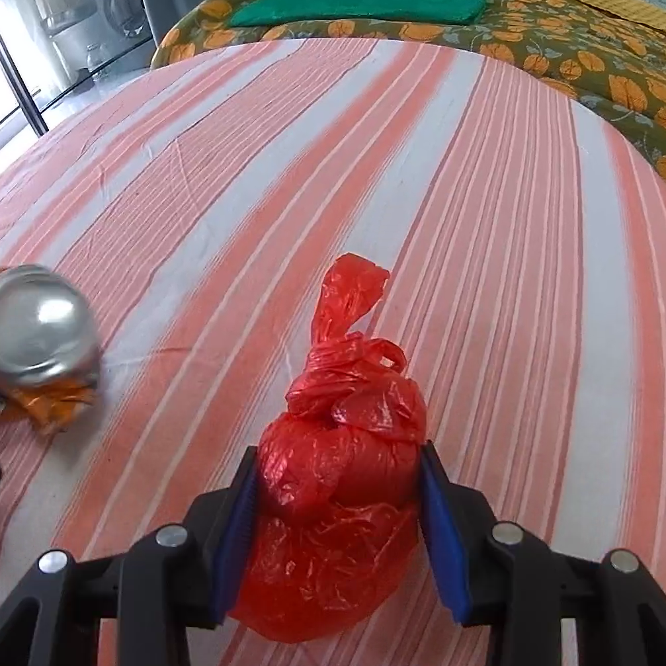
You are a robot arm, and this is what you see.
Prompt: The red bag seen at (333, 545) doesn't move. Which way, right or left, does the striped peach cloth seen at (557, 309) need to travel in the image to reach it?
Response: Left

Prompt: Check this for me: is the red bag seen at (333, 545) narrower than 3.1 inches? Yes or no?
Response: Yes

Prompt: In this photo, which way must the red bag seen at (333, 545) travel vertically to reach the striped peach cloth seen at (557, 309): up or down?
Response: Up

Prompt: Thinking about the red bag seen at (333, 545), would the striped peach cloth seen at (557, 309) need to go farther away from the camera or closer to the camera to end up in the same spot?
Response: Closer

